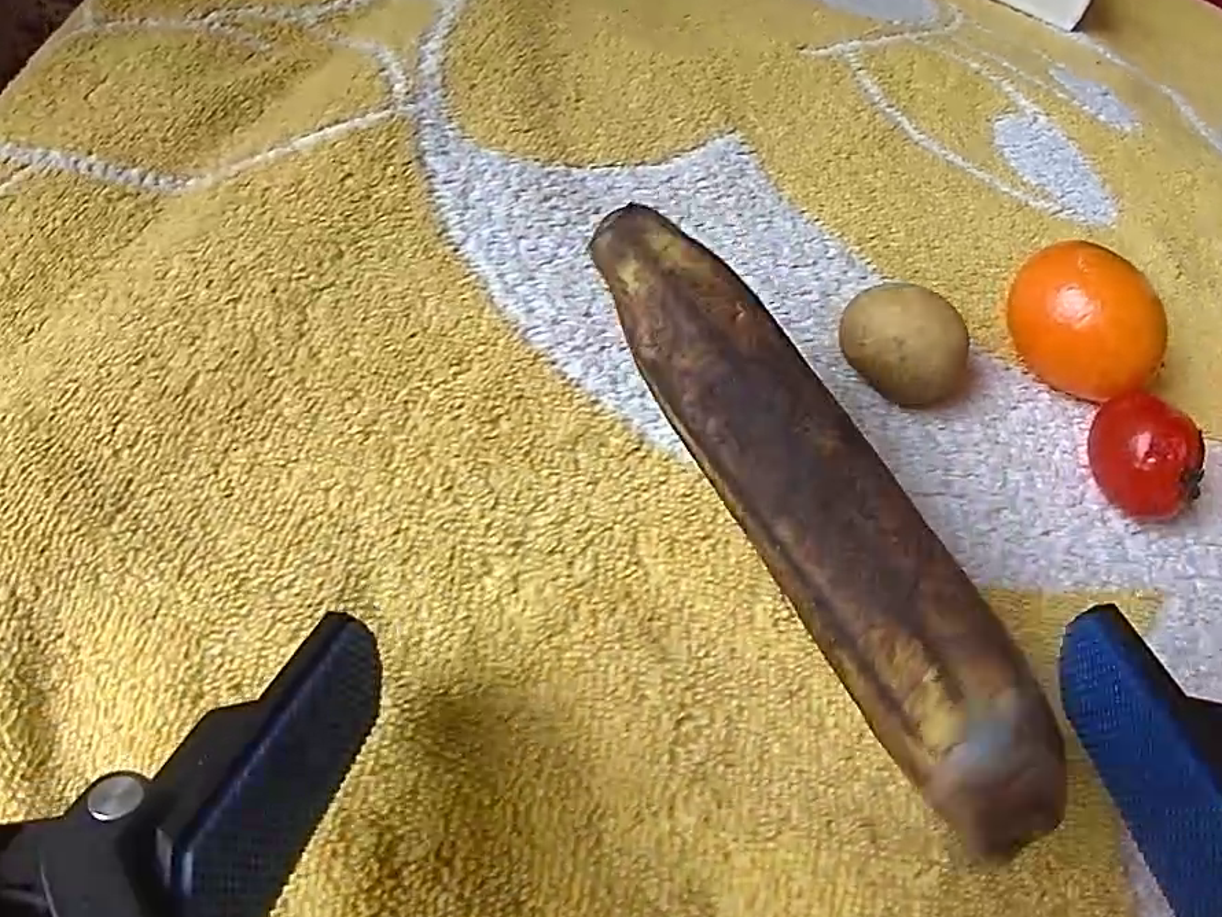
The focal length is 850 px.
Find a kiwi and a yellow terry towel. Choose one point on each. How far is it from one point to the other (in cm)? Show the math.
Kiwi: pixel (905, 345), depth ≈ 17.5 cm
Yellow terry towel: pixel (177, 363), depth ≈ 14.9 cm
Gap across the image ≈ 15.1 cm
Depth gap = 17.5 - 14.9 = 2.6 cm
Distance = sqrt(gap across the image^2 + depth gap^2) = sqrt(15.1^2 + 2.6^2) = 15.3 cm
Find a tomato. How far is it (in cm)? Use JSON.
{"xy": [1145, 452], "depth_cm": 16.6}
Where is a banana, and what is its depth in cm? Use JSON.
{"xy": [809, 514], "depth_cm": 12.5}
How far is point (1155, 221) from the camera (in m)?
0.263
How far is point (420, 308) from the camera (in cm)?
17.7
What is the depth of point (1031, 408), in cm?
19.5
